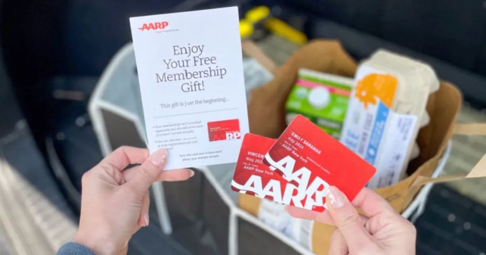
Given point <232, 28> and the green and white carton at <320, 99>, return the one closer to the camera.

Point <232, 28>.

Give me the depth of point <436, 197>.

Approx. 1222 millimeters.

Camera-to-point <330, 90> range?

Approx. 1047 millimeters.

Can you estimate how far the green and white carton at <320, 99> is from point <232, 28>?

Approx. 288 millimeters.

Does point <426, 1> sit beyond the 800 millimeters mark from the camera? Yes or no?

Yes.

